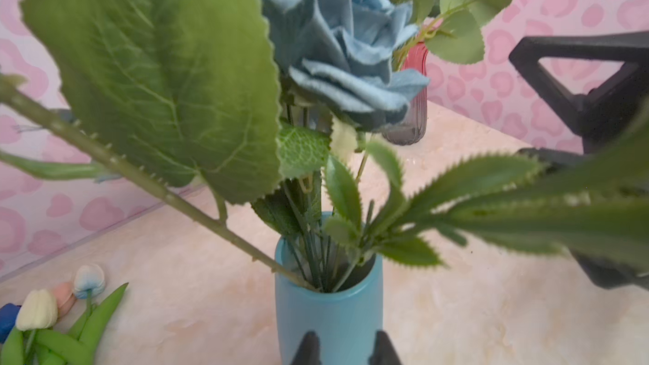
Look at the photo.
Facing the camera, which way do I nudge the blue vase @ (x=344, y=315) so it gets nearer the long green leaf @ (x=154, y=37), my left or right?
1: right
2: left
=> 1
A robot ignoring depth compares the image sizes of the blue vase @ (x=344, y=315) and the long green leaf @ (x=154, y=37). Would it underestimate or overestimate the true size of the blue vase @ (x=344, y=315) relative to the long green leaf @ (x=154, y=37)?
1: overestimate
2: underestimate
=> 2
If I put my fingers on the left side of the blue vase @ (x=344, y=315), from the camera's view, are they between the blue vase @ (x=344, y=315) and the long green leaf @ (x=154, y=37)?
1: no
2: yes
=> 2
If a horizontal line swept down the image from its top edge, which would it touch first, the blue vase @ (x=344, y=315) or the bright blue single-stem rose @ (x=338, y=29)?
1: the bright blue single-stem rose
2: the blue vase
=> 1
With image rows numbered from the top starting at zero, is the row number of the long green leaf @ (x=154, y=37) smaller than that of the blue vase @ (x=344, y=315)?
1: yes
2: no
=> 1
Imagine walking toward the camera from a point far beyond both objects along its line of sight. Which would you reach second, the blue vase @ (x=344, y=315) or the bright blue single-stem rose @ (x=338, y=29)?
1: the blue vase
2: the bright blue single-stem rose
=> 2
